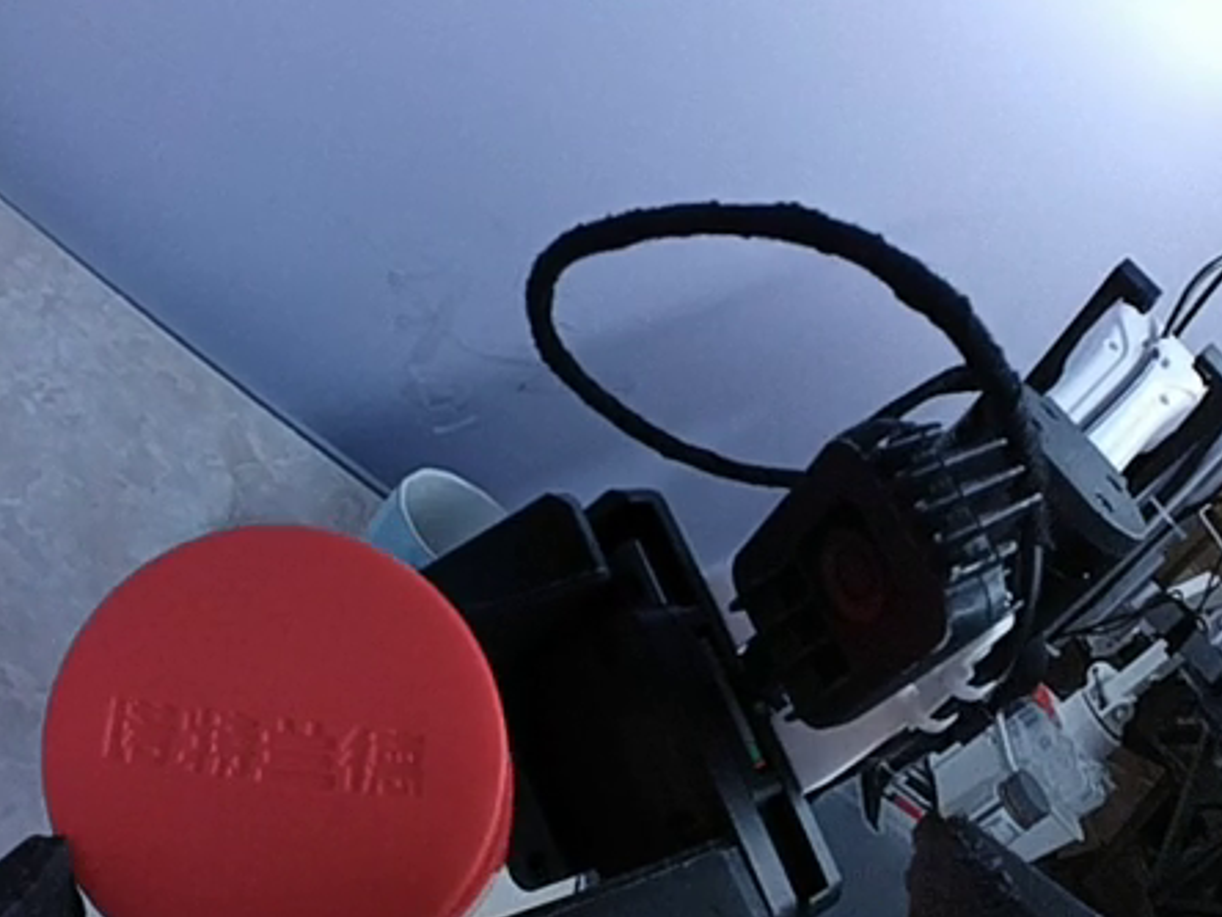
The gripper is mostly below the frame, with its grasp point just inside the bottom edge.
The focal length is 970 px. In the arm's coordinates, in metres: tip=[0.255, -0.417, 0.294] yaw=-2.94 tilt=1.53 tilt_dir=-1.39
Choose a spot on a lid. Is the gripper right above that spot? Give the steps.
Lid: at (276, 761)
Spot straight below the gripper: (497, 892)
Error right in the image: about -0.026 m
Error up in the image: about 0.005 m
Image right, in the arm's axes = (cos(yaw), sin(yaw)) = (cos(-2.94), sin(-2.94)) = (-0.980, -0.200)
Image up, in the arm's axes = (-sin(yaw), cos(yaw)) = (0.200, -0.980)
Move = error right * image right + error up * image up = -0.026 * (-0.980, -0.200) + 0.005 * (0.200, -0.980) = (0.026, 0.000) m
Goal = tip + move = (0.255, -0.417) + (0.026, 0.000) = (0.281, -0.417) m
Distance to move = sqrt(0.026^2 + 0.000^2) = 0.026 m
Lined up (within 0.02 m)? 0.026 >= 0.02, so no
